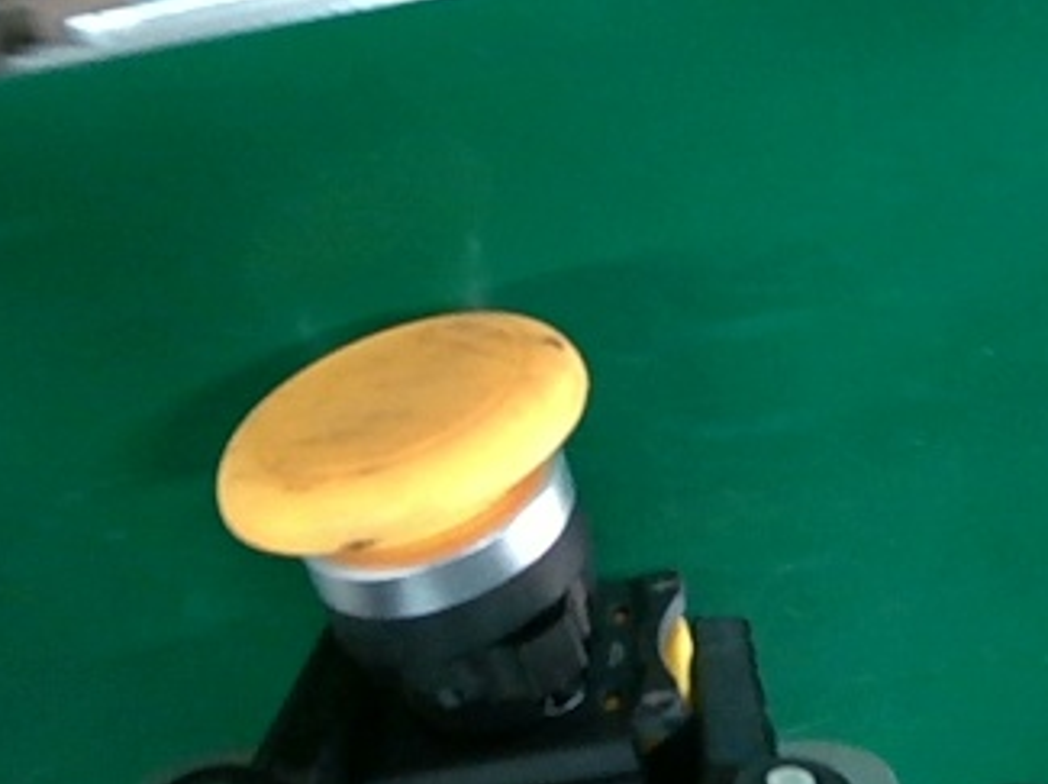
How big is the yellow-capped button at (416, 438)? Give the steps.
True size ≈ 4.0 cm
Opposite edges: (234, 530), (580, 357)
Size in the image = sqrt((580 - 234)^2 + (530 - 357)^2) = 387 px
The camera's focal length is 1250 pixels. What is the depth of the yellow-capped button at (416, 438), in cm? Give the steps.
Distance = focal length * true size / size in the image = 1250 * 4.0 / 387 = 12.9 cm
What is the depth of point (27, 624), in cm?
15.7
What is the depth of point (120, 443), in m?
0.15
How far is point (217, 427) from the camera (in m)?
0.15
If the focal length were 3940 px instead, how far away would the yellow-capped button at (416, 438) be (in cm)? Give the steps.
Distance = focal length * true size / size in the image = 3940 * 4.0 / 387 = 40.7 cm
